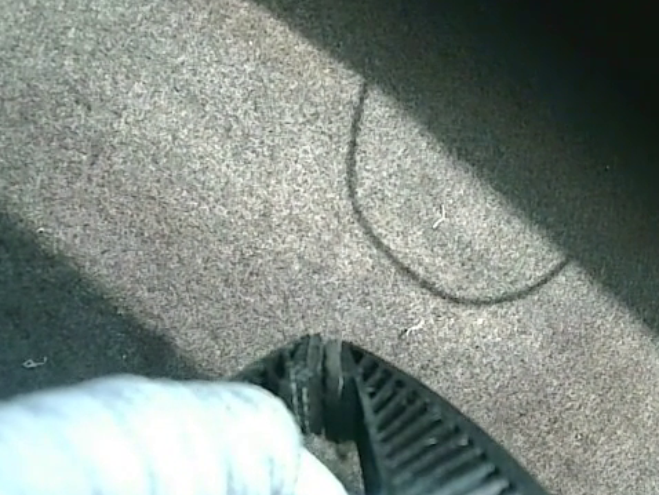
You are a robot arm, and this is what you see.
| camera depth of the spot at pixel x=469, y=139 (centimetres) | 19.1 |
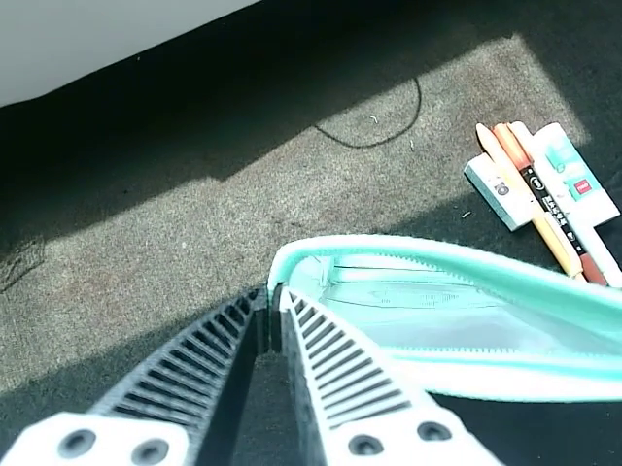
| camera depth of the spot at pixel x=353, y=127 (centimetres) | 33.4 |
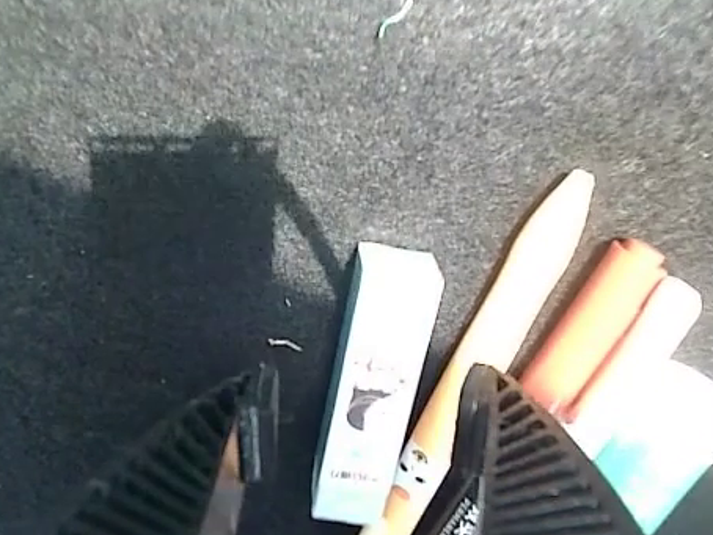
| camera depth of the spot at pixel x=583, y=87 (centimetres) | 15.0 |
